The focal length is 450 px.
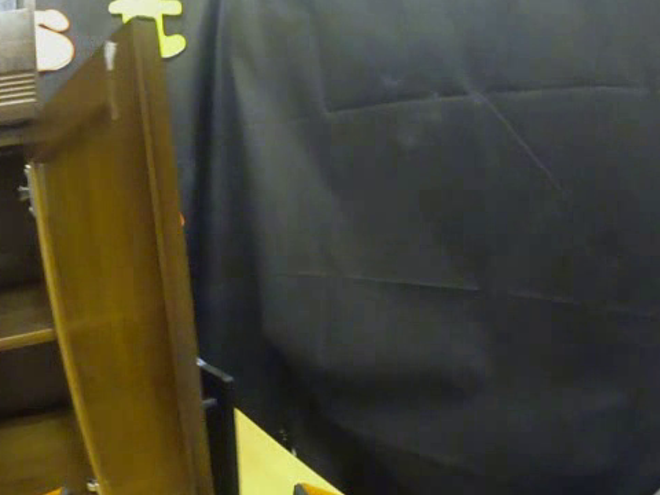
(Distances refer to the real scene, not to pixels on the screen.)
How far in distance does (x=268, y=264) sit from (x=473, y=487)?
0.723 meters

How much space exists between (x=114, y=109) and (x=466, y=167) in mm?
686

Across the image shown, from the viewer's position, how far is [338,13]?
2.859 feet

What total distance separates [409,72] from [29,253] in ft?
2.612

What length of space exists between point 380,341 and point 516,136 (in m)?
0.507

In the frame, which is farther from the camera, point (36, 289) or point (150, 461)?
point (36, 289)

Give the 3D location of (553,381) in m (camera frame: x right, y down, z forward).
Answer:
(0.399, 0.227, 0.648)

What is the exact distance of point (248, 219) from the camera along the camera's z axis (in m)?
1.137

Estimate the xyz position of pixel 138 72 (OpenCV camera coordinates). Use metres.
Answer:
(-0.062, -0.073, 0.135)

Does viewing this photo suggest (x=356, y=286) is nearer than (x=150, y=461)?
No

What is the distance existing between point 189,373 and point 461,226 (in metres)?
0.679

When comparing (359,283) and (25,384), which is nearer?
(25,384)

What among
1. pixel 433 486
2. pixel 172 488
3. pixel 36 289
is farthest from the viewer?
pixel 433 486

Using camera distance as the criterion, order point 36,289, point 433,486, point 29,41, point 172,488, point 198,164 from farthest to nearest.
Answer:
1. point 198,164
2. point 433,486
3. point 36,289
4. point 29,41
5. point 172,488

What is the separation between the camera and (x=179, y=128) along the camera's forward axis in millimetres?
1134

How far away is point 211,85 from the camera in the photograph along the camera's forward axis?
1.190 meters

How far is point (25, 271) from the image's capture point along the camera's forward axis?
0.607 m

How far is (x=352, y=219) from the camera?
2.955 feet

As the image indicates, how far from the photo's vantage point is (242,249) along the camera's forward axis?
1156 millimetres

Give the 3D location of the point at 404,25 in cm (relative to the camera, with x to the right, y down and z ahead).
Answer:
(19.2, -50.0, 78.1)

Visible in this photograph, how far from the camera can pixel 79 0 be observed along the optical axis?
3.057 feet

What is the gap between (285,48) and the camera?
0.977m

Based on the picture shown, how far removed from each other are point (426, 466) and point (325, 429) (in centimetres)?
28.2
